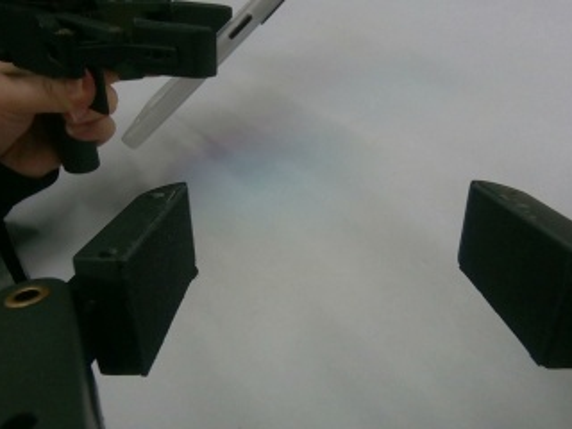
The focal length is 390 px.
Depth-wise, how much farther is the surface at (361,138) than the case @ (167,99)? Measure in cm. Just the number.
Answer: 4.6
How far away does the surface at (199,149) sit from the point where this was shot? Measure in cm. Just the number.
Answer: 33.2
If I'm looking through this camera, how far away is the surface at (149,340)? Measure in cm. Just the number.
Answer: 7.8
Estimate depth: the surface at (467,320). Measure in cm. Just the number.
Answer: 18.8
